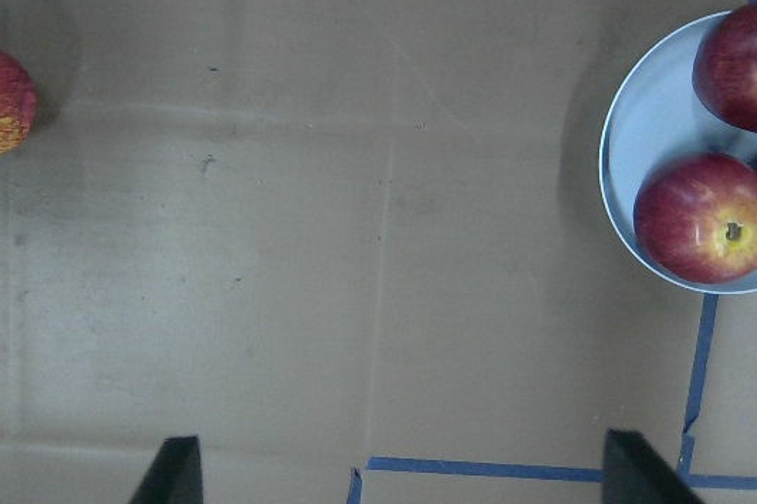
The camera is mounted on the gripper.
> As seen in the frame, on which horizontal side of the darker apple located at (749, 56) are the fingertips?
left
> Lateral alignment with the plate located at (656, 119): which direction should the gripper move?
right
